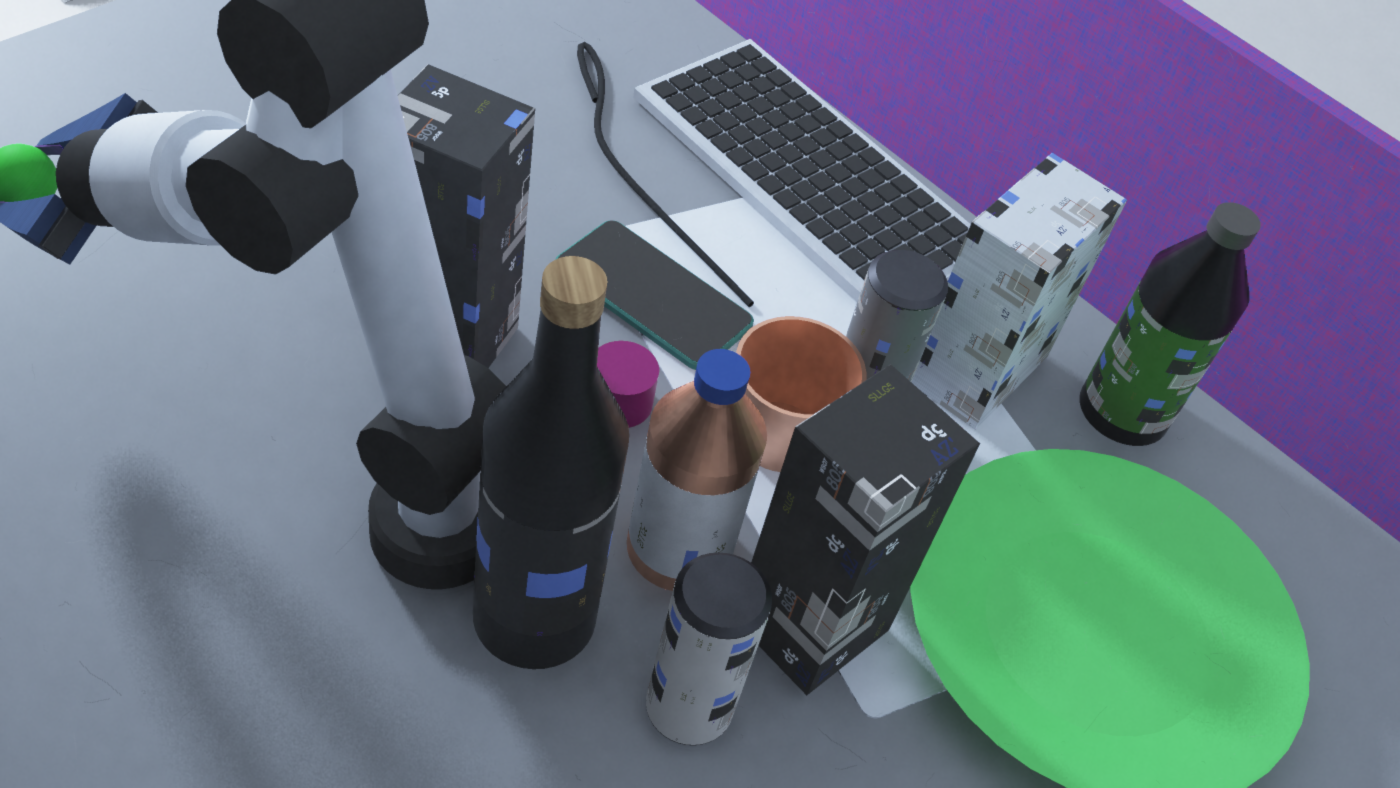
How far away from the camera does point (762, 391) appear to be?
1.02m

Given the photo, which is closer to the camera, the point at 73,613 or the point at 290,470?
the point at 73,613

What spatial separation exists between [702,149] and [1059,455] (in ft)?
1.25

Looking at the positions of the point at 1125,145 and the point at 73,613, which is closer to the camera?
the point at 73,613

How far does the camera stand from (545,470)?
73.5 cm

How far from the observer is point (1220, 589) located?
98.2cm

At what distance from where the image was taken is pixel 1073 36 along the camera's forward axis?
1.33m

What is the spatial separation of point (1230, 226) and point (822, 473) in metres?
0.35

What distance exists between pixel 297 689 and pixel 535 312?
33.2cm

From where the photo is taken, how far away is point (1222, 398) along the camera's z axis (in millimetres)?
1400

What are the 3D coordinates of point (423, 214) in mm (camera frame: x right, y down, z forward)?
(-139, -90, 741)

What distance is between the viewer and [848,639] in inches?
34.38

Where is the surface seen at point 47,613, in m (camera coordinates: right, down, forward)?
(-0.381, 0.128, 0.859)

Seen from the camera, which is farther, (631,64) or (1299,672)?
(631,64)

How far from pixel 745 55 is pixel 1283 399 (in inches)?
23.02

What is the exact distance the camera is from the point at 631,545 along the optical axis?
93.3 cm

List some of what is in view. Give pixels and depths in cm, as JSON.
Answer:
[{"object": "box", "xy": [1015, 287], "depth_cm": 95.2}, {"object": "can", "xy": [707, 647], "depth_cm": 77.5}]

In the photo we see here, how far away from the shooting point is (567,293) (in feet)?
2.20
